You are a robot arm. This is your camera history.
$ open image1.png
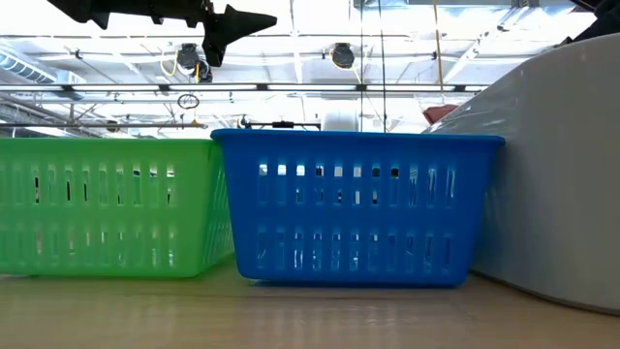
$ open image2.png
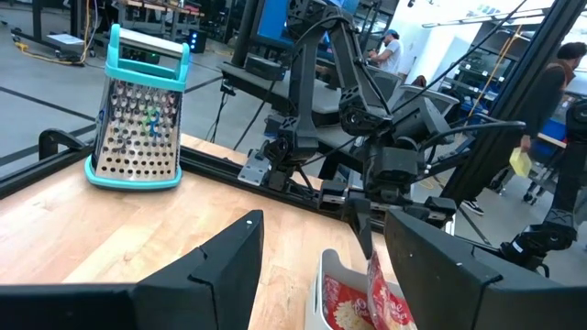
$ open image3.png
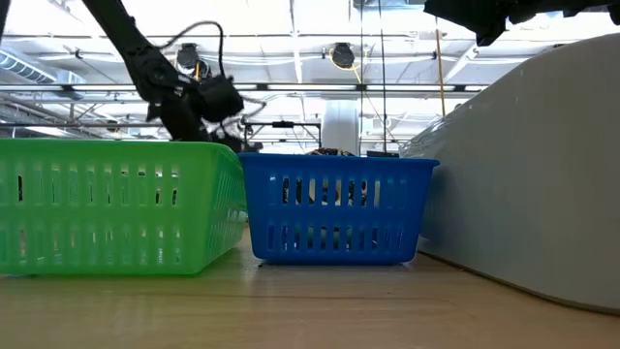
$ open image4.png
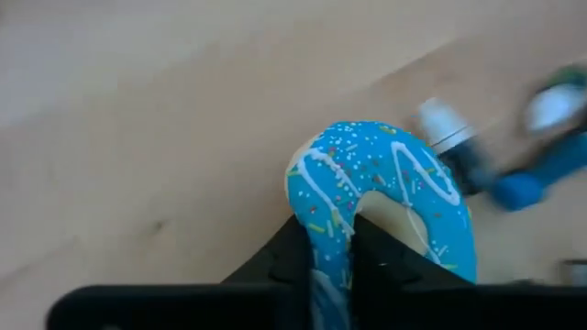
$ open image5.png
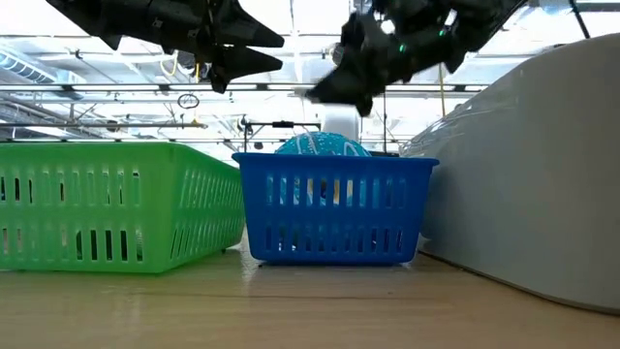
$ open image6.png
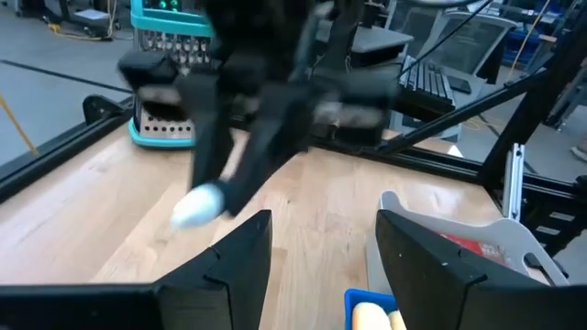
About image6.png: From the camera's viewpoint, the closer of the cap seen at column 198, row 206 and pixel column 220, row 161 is the cap seen at column 198, row 206.
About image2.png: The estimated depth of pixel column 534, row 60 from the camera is 53 centimetres.
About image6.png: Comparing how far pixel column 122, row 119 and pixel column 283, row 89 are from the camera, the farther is pixel column 122, row 119.
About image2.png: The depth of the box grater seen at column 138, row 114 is 47 centimetres.
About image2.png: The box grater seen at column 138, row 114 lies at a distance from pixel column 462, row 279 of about 51 centimetres.
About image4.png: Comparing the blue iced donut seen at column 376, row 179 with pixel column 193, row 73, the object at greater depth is pixel column 193, row 73.
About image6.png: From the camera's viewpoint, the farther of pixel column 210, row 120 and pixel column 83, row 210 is pixel column 83, row 210.
